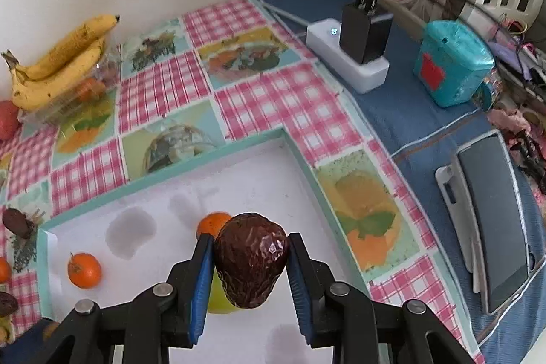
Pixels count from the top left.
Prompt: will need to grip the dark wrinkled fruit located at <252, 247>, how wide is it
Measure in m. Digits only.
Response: 0.031

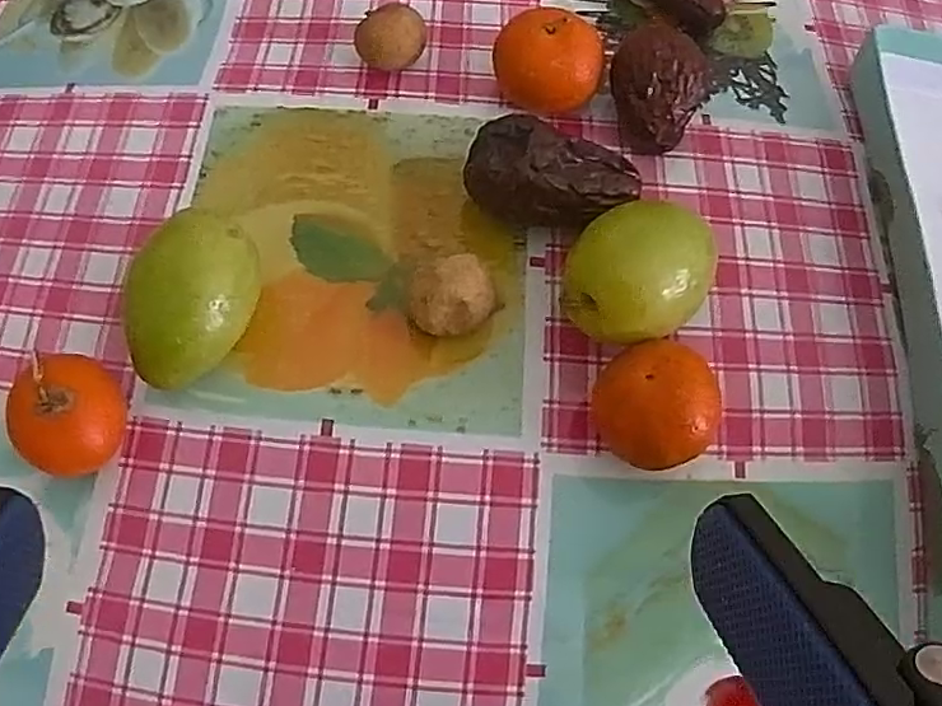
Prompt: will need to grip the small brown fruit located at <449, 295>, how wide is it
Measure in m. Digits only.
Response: 0.025

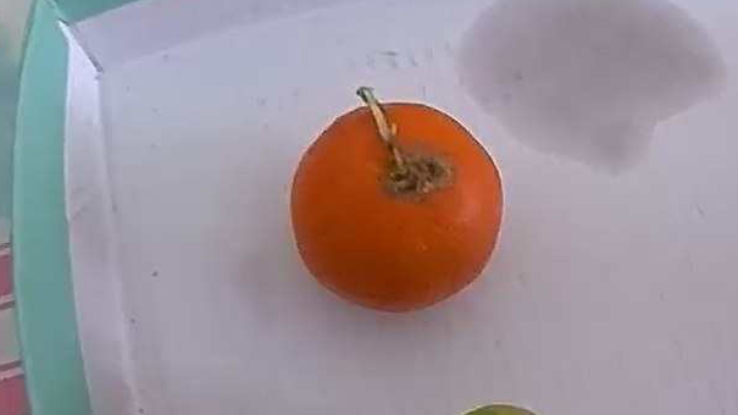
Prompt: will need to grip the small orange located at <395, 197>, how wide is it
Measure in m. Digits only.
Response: 0.035

